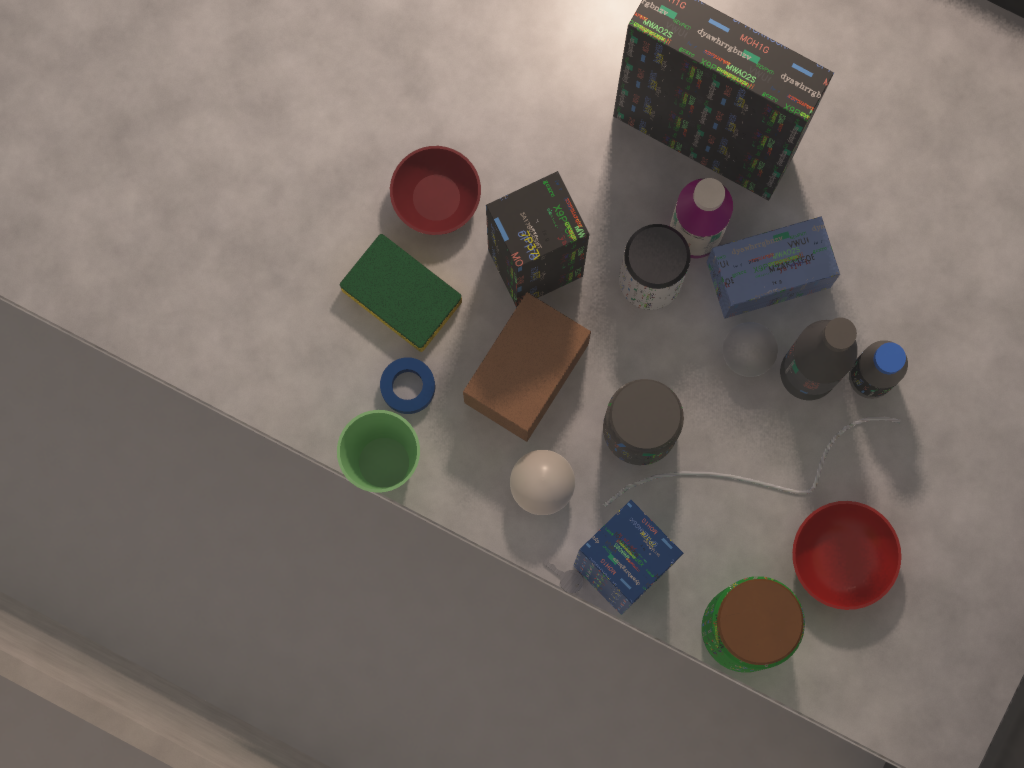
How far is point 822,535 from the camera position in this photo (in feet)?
7.565

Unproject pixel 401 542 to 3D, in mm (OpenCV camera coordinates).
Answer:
(-146, 209, 2963)

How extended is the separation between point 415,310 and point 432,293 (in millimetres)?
25

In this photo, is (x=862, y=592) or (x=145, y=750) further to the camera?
(x=862, y=592)

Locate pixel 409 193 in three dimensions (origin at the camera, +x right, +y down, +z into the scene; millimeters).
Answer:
(-108, -200, 2358)

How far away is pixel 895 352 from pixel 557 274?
1.138ft

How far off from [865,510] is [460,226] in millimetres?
508

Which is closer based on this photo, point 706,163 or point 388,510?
point 706,163

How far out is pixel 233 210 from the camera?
2363 mm

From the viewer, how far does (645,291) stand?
2.254 meters

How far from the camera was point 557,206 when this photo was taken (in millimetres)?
2152

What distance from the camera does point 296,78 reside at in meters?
2.385

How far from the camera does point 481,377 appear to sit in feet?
7.396

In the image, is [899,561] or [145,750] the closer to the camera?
[145,750]

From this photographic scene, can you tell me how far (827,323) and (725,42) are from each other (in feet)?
0.991

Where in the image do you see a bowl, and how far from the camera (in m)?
(435, 190), 2.362 m

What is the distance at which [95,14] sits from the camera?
2396mm

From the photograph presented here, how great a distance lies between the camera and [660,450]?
7.339 feet
